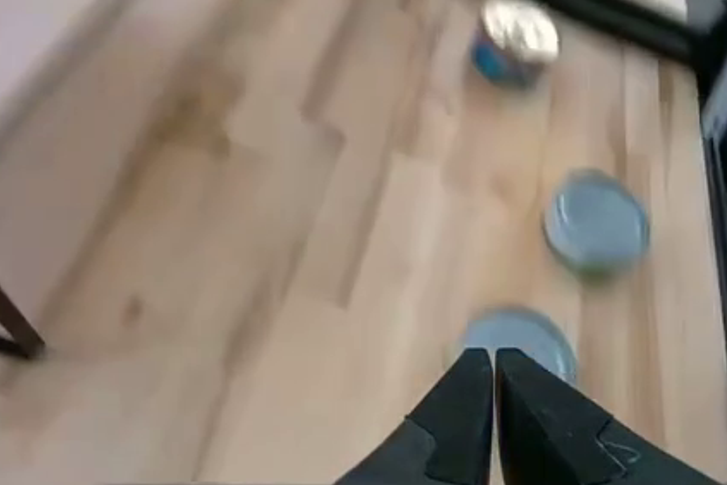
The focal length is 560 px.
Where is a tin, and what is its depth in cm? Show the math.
Pixel: (516, 45)
Edges: (476, 32), (557, 53)
Size in pixels = √((557 − 476)² + (53 − 32)²) = 84 px
Actual size ≈ 8.1 cm
Depth = focal length × actual size ÷ size in pixels = 560 × 8.1 ÷ 84 = 54.0 cm
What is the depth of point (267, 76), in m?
0.470
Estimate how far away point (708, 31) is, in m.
0.655
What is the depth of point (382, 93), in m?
0.502
